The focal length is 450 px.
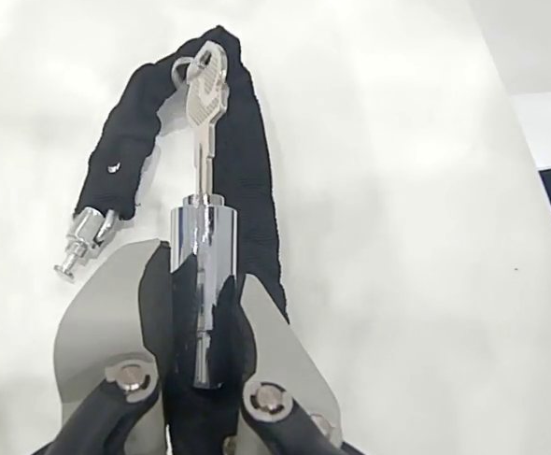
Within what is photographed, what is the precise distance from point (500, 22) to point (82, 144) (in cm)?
145.7

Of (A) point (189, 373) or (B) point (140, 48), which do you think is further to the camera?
(B) point (140, 48)

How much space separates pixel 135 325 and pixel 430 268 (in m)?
0.204

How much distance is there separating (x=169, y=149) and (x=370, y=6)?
181 millimetres

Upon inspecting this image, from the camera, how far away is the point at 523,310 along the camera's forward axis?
27.0cm

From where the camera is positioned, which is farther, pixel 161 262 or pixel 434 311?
pixel 434 311

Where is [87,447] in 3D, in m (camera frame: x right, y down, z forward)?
(-0.031, 0.037, 0.067)

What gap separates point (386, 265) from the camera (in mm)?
256

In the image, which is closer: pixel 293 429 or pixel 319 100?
pixel 293 429

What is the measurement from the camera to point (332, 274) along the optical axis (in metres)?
0.245

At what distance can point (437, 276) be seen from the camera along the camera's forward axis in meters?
0.262

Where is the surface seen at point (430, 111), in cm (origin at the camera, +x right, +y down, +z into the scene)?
(9.7, -7.2, 30.8)

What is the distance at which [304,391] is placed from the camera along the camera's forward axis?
9.0 centimetres

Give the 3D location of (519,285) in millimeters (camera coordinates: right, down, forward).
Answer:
(140, 34, 276)

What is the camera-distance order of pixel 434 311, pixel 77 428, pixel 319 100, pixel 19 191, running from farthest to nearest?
pixel 319 100 → pixel 434 311 → pixel 19 191 → pixel 77 428

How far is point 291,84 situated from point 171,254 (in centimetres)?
19.3

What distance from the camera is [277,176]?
25.9 cm

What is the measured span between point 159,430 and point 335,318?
0.522 ft

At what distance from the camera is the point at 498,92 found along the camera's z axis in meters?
0.332

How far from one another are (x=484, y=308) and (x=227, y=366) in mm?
198

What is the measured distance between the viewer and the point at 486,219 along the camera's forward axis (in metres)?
0.287

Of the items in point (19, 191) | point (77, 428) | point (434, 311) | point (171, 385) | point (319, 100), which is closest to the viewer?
point (77, 428)

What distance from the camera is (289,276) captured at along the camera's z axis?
237mm
